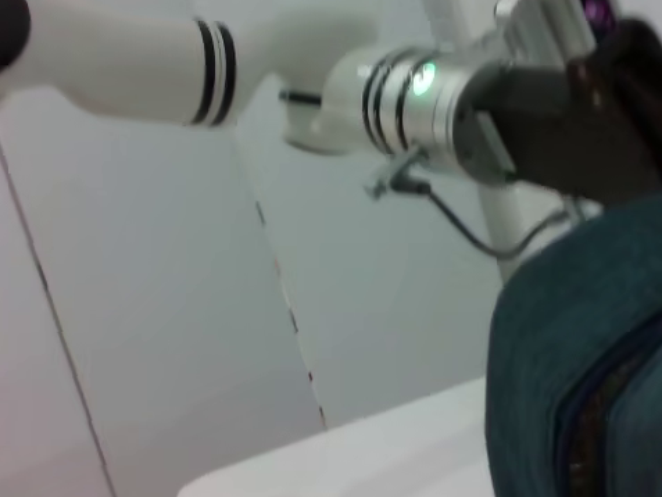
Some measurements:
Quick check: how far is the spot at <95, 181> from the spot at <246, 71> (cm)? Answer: 92.9 cm.
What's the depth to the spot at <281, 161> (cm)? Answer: 132.1 cm.
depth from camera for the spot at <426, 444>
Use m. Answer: 0.656 m.
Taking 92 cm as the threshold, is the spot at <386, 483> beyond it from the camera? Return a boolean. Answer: False
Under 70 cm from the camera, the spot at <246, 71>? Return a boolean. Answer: True
